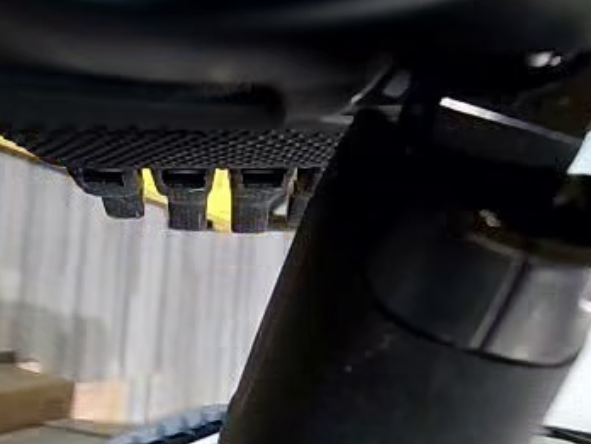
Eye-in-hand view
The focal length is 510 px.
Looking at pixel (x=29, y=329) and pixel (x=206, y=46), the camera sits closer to pixel (x=206, y=46).
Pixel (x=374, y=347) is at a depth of 62 mm.
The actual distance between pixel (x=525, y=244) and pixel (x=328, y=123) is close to 26 mm.
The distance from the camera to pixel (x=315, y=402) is 66 mm.
